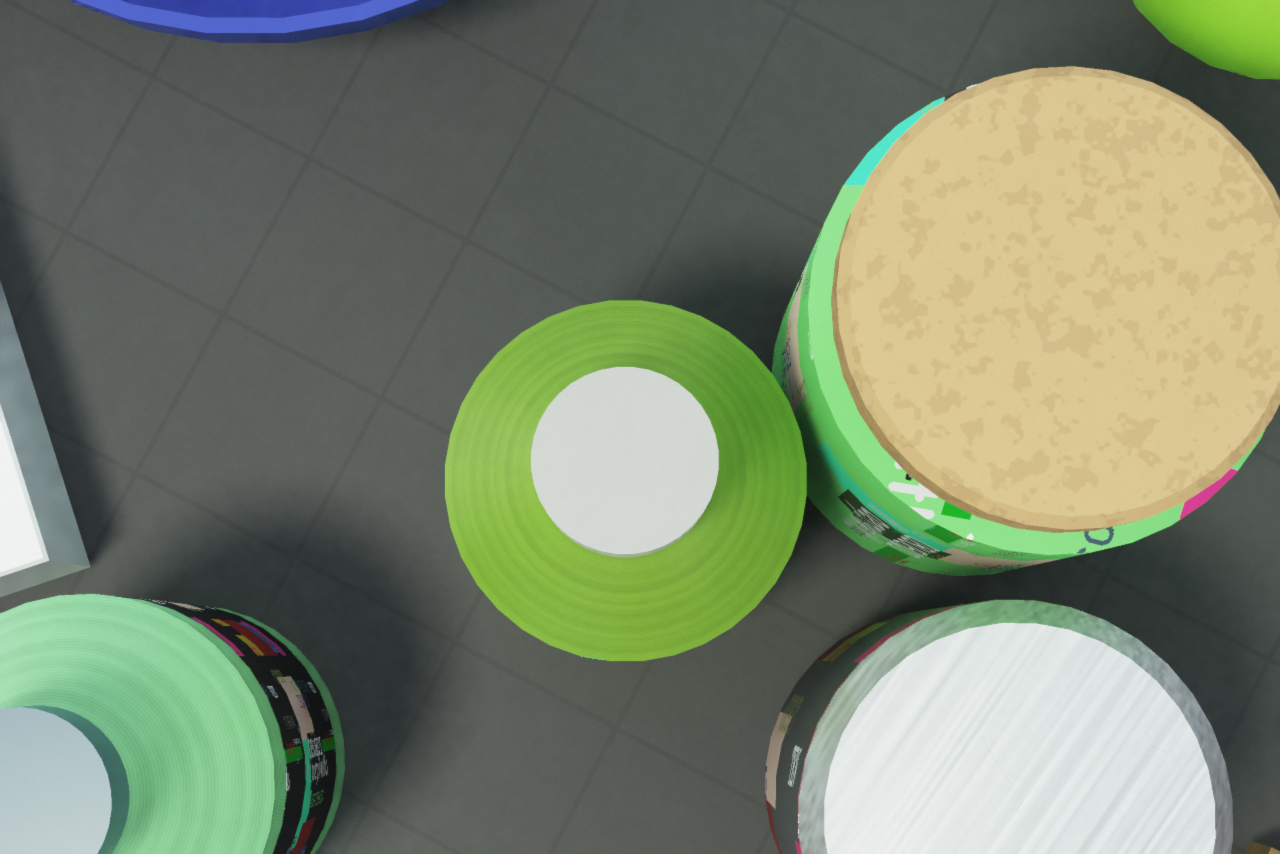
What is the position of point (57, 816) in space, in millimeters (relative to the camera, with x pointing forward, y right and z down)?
(361, -90, 60)

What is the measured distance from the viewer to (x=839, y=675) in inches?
16.43

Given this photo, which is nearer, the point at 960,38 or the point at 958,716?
the point at 958,716

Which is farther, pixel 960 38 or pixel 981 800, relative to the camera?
pixel 960 38

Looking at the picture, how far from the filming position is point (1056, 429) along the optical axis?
1.230 ft

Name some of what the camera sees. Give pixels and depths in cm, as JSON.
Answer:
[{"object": "bottle", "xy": [625, 480], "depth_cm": 37.2}]

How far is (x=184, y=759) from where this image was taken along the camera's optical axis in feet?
1.277

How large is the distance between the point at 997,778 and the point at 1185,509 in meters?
0.055

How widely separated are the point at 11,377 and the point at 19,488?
0.031 metres

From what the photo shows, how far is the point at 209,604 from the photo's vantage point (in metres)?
0.506

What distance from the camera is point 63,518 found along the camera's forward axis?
1.626 feet

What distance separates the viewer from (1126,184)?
1.242 ft

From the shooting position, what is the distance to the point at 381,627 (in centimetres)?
50.6

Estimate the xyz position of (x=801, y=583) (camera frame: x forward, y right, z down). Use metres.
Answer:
(0.507, 0.035, 0.034)

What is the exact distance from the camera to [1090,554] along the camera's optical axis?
19.98 inches

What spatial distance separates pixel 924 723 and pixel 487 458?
3.43 inches

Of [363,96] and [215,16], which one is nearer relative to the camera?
[215,16]

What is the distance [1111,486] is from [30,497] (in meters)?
0.222
